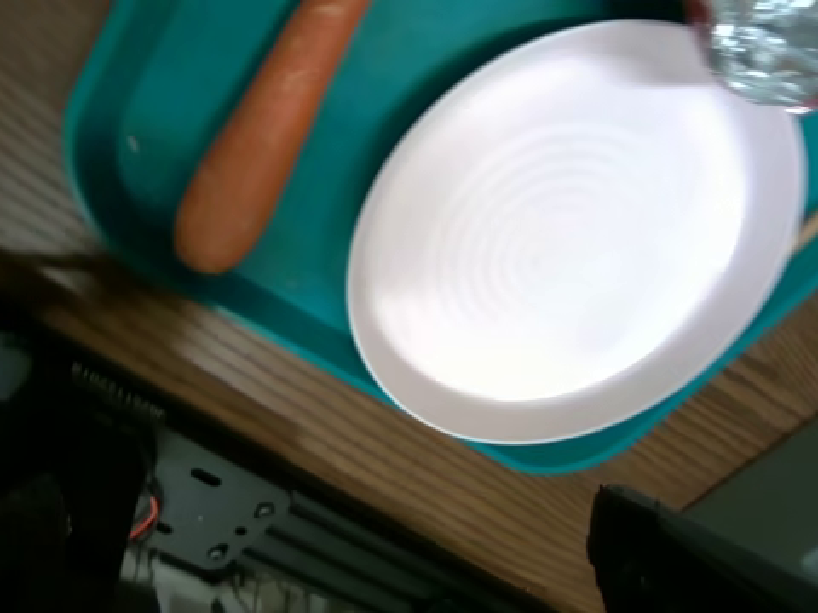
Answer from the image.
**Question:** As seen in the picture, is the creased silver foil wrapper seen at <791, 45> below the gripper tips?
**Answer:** no

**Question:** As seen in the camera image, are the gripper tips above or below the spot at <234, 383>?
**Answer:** below

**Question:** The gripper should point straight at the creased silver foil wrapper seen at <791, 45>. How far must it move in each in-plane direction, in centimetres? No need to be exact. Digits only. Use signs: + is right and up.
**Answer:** (+14, +7)

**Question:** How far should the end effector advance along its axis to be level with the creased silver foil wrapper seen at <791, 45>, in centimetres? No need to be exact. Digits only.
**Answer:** 11

